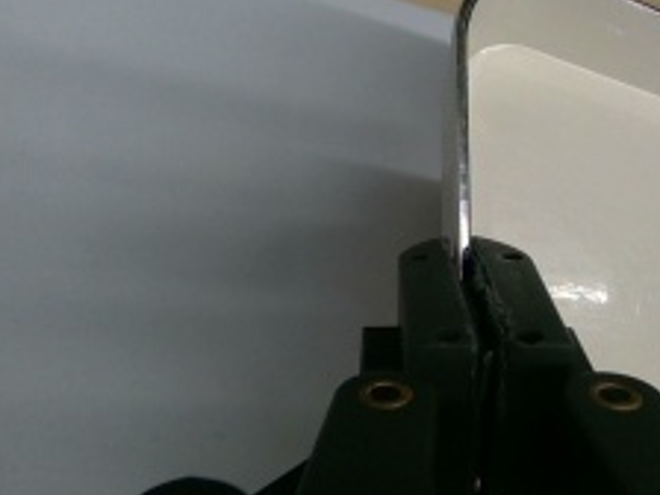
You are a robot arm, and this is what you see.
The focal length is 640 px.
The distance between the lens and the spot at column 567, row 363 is 3in.
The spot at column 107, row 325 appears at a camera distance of 5in.
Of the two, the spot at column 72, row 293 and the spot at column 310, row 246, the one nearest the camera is the spot at column 72, row 293.
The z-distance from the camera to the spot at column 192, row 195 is 6in.
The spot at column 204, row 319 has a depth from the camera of 6in.
